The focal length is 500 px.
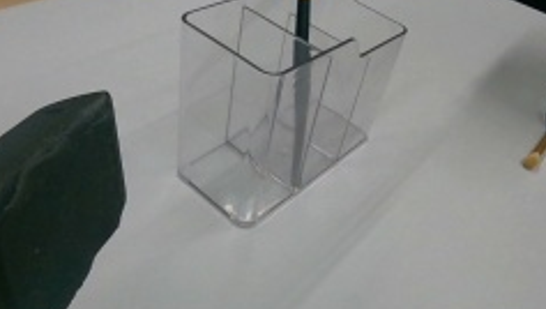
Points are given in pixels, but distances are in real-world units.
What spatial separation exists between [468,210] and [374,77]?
0.106 m

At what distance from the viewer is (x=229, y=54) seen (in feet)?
0.721

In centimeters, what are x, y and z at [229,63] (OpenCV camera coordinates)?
(-1.9, -4.0, 22.3)

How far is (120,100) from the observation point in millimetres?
343

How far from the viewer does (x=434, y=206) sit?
31.0 centimetres

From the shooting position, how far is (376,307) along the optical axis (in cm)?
25.1

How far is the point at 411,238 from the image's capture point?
0.941 feet

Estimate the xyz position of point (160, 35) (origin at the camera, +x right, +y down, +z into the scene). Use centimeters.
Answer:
(-9.1, -9.7, 41.1)

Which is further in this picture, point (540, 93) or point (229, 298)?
point (540, 93)

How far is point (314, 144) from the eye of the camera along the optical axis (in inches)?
10.96

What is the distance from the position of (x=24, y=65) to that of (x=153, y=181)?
0.466 feet

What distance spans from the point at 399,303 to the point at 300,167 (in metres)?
0.089

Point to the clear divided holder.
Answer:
(284, 118)

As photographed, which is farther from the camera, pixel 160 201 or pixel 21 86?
pixel 21 86

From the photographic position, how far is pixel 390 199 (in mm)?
309

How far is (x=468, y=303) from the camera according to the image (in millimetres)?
259

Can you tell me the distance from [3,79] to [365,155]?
0.804 feet

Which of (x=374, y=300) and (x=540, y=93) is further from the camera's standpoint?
(x=540, y=93)
